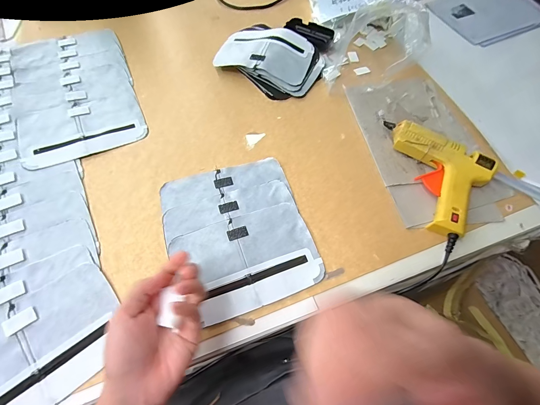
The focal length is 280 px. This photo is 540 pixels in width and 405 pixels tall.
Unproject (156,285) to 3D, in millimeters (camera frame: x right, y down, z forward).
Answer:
(-114, 84, 281)

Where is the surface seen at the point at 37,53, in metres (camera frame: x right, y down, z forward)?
(-0.477, -0.305, 0.572)

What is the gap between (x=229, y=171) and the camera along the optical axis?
0.461 meters

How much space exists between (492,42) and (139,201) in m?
0.985

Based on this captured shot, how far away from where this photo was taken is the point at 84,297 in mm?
352

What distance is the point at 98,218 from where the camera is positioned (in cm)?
41.0

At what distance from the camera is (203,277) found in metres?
0.375

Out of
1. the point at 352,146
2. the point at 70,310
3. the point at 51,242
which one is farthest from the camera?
the point at 352,146

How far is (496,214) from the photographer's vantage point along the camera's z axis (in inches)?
17.21

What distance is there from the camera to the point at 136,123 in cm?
50.2

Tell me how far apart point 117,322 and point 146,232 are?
0.584 ft

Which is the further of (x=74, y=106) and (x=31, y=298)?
(x=74, y=106)

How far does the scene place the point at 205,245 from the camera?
39.5cm

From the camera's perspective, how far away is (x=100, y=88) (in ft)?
1.769

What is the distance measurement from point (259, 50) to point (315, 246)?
0.402 meters

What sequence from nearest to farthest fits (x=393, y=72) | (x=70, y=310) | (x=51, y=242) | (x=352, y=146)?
1. (x=70, y=310)
2. (x=51, y=242)
3. (x=352, y=146)
4. (x=393, y=72)

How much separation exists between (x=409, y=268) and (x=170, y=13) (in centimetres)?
76.3

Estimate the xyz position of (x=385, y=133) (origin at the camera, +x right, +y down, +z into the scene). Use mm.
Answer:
(209, -125, 504)

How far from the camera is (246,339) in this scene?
0.348 m

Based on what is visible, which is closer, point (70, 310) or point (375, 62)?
point (70, 310)

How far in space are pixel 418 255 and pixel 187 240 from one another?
1.105 ft

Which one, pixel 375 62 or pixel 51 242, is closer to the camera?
pixel 51 242

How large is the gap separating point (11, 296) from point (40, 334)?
0.206 feet
